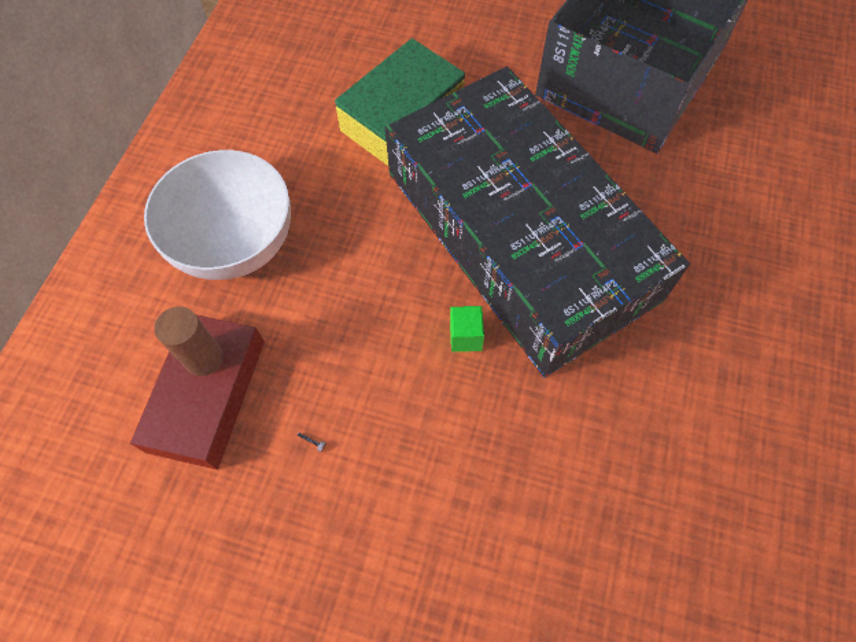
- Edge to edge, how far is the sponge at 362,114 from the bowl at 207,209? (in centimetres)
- 8.2 cm
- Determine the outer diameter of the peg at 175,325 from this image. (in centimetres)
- 2.6 cm
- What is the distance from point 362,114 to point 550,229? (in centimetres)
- 18.7 cm
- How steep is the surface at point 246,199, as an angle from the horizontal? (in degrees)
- 38°
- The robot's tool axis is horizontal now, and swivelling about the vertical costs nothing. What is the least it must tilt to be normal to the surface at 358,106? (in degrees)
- 89°
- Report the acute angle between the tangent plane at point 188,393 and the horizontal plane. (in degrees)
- 0°
